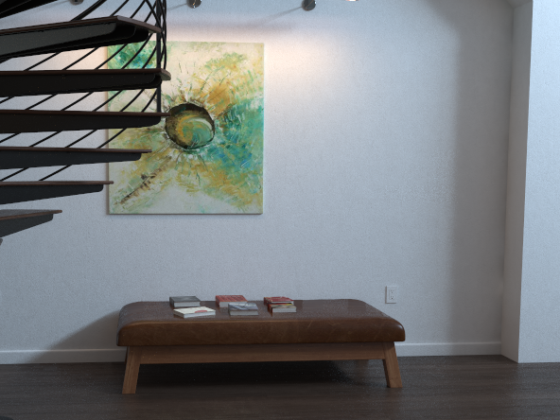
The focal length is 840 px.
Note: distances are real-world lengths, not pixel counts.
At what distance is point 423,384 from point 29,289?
2.77 metres

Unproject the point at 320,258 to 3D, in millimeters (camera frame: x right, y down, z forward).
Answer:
(291, 356, 6131)

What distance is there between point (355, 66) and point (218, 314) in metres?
2.08

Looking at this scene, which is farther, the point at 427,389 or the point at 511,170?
the point at 511,170

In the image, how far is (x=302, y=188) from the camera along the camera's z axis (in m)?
6.09

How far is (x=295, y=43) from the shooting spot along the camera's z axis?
6.03 meters

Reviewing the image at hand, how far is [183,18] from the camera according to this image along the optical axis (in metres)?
5.89

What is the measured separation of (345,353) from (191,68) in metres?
2.24

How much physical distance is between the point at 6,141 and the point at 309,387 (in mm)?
2661

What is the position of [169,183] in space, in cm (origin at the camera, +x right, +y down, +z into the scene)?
(-78, -18, 592)

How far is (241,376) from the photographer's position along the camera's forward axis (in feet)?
18.1

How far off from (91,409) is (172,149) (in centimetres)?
200

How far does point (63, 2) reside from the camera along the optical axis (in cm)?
575

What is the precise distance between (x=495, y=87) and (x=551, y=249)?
1.24 metres

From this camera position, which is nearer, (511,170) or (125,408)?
(125,408)

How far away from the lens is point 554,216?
6.09 meters

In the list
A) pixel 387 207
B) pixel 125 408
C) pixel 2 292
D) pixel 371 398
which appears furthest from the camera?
pixel 387 207

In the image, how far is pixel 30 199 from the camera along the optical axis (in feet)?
15.0

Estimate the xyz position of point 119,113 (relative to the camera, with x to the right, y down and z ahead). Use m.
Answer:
(-0.85, -0.51, 4.42)

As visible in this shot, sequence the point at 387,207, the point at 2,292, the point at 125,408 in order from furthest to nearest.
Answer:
the point at 387,207 > the point at 2,292 > the point at 125,408

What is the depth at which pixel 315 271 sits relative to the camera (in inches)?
241

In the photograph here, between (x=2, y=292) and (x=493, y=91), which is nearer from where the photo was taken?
(x=2, y=292)

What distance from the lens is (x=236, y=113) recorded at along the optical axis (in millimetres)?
5974
